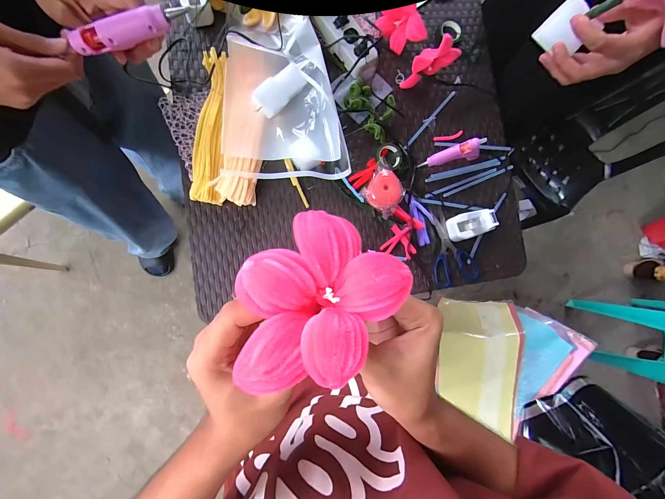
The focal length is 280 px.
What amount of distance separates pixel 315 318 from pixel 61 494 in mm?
1701

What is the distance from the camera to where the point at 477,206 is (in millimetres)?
648

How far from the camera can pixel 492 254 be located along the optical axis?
0.64m

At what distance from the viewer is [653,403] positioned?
139.3 cm

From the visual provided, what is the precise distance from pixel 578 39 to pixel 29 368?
1830 mm

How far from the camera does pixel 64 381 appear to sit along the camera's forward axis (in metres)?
1.13

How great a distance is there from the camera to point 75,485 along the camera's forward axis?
3.700 ft

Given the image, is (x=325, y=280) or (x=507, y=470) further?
(x=507, y=470)

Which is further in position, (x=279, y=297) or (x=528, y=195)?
(x=528, y=195)

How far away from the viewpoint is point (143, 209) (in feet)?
2.50

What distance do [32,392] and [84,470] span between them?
1.230ft

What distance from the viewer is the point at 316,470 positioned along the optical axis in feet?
0.85

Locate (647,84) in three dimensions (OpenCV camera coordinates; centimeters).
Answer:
(97.3, -50.8, 87.5)

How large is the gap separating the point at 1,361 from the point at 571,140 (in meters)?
2.37

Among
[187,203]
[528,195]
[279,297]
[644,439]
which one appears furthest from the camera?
[528,195]

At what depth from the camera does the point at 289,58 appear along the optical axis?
1.853ft

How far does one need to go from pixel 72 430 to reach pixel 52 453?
12.2 centimetres

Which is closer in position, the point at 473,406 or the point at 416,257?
the point at 416,257

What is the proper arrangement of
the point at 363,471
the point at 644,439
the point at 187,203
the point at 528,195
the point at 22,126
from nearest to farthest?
the point at 363,471 → the point at 22,126 → the point at 187,203 → the point at 644,439 → the point at 528,195

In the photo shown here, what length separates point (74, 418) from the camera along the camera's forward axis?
112.9 centimetres

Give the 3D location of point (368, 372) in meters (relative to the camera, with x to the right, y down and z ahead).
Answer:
(0.025, 0.085, 0.195)

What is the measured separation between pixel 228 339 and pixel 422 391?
14.0 centimetres

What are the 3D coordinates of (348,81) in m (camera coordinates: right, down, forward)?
(0.036, -0.370, 0.626)
